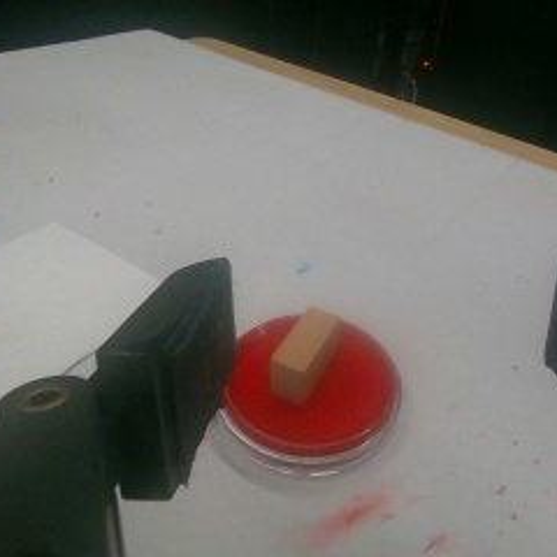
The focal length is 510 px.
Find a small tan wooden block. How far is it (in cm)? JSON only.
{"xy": [302, 353], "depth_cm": 19.8}
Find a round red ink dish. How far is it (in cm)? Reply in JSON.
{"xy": [307, 439], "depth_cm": 19.3}
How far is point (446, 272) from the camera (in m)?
0.315
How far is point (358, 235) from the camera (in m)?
0.335
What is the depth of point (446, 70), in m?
1.661
